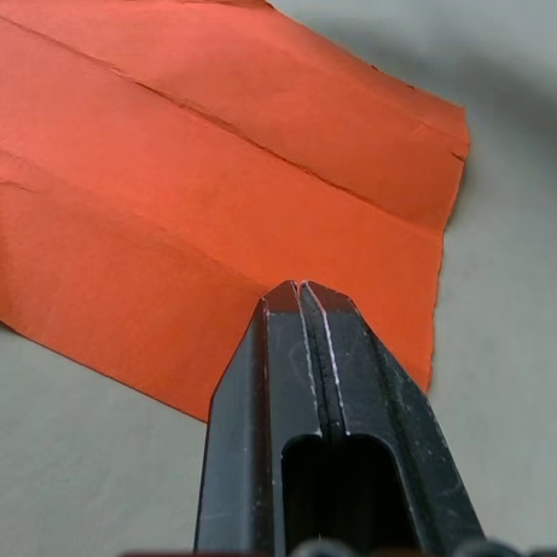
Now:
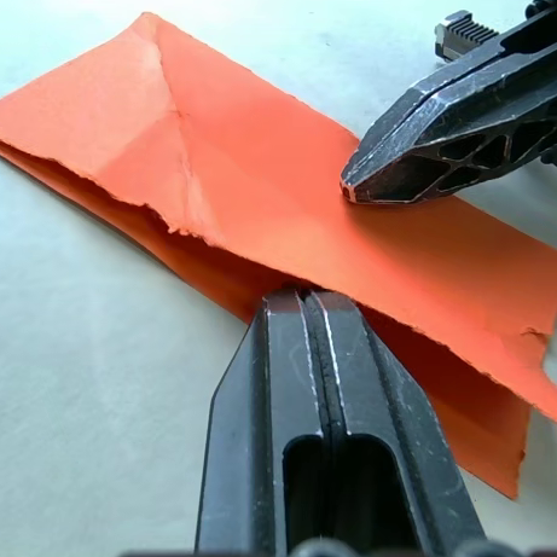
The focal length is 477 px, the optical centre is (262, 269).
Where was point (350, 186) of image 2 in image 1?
moved
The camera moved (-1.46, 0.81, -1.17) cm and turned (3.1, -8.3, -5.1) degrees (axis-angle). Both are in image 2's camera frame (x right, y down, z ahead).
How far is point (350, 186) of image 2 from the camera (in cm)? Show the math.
In image 1: it moved, so can't triangulate
Depth ≈ 11.6 cm
